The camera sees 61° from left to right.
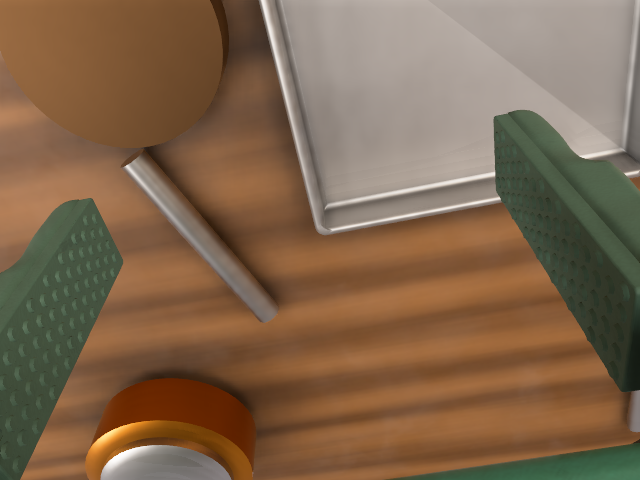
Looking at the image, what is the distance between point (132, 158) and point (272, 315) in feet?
0.422

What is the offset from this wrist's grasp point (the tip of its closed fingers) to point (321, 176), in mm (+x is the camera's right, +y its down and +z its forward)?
(7, -23, 160)

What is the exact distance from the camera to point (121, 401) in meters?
0.378

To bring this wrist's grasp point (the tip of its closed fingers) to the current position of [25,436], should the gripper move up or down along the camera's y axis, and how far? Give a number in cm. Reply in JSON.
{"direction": "down", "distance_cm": 4.9}

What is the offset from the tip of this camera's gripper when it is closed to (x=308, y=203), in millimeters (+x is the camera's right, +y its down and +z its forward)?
(0, -9, 176)

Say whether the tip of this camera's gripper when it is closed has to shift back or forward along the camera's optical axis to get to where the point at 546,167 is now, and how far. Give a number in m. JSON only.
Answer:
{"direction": "back", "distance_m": 0.036}

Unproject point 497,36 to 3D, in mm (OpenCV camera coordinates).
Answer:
(87, -99, 267)

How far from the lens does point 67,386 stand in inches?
15.75

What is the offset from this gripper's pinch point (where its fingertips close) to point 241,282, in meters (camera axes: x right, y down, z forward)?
(-0.041, 0.038, 0.188)

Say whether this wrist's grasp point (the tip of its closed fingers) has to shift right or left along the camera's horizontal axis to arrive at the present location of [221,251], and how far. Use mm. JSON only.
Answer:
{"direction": "left", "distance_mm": 52}

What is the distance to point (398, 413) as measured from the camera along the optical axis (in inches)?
16.75

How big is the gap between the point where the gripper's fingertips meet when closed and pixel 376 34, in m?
0.152

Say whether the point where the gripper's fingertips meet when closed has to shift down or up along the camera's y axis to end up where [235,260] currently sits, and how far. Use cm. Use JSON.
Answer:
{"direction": "down", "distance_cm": 2.4}

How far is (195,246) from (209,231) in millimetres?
12

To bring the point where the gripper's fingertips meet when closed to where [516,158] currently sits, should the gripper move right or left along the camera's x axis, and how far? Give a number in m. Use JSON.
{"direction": "right", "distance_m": 0.050}

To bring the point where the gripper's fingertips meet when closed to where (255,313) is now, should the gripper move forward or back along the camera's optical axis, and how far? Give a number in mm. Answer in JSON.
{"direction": "forward", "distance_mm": 202}

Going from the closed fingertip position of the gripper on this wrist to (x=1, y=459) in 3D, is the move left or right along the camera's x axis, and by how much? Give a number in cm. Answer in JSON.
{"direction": "left", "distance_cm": 4.9}

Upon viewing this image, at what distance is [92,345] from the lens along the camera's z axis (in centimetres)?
37.9

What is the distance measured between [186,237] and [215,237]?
1.7cm

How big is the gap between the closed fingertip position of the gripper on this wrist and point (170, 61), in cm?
14.1
